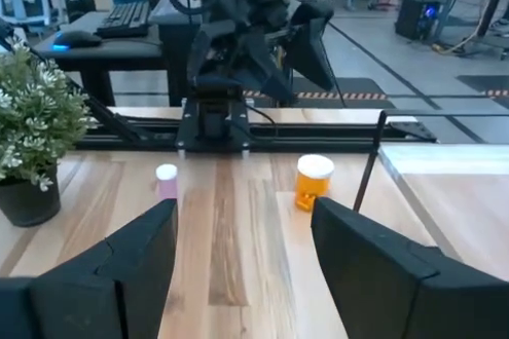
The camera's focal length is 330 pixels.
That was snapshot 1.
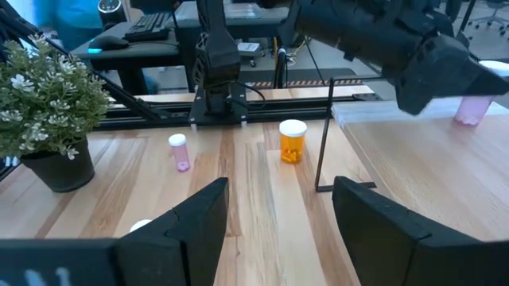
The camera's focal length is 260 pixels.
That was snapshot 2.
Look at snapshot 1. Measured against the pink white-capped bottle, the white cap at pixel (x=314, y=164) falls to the right in the image.
